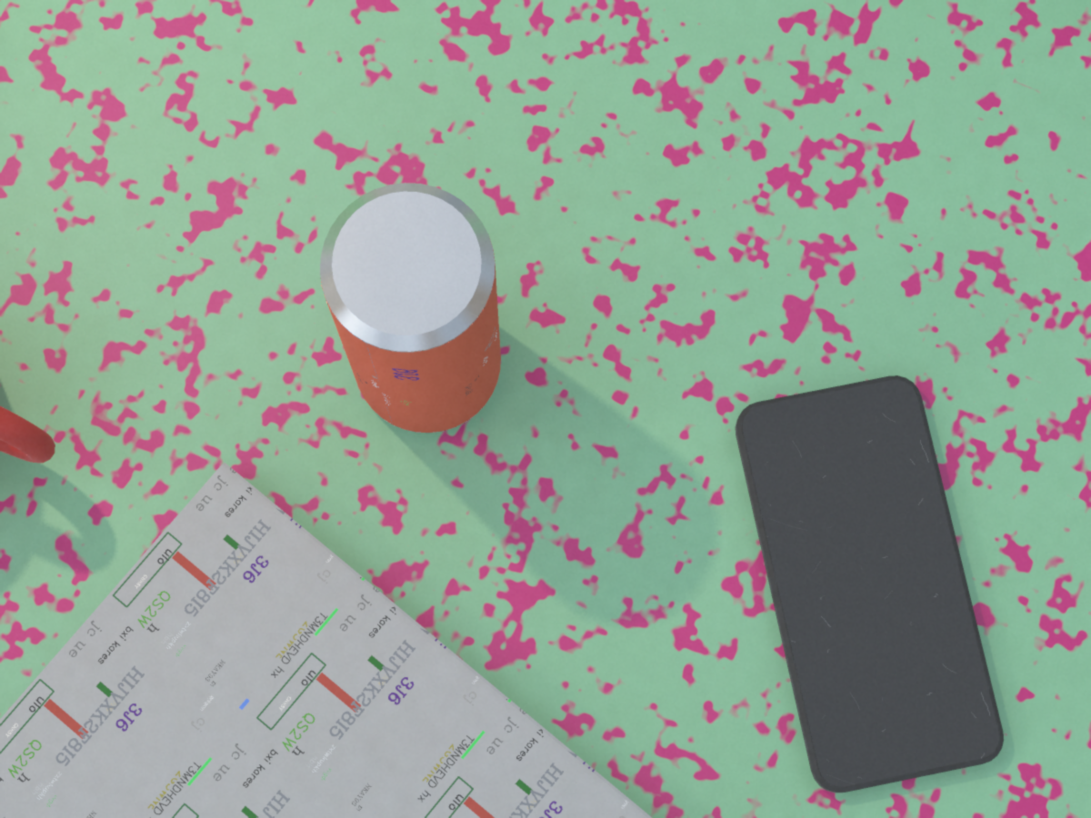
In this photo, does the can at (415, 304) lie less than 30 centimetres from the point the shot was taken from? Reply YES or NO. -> NO
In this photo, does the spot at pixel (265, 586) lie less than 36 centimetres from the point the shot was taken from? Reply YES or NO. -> NO
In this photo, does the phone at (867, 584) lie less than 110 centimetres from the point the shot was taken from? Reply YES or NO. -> YES
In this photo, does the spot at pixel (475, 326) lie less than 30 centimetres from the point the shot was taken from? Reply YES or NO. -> NO
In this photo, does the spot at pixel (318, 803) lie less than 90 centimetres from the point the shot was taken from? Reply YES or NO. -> YES
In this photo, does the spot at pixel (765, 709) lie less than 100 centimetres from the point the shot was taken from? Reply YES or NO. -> YES
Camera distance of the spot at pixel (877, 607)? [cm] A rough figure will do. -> 73
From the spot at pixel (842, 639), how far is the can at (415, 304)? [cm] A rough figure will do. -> 21
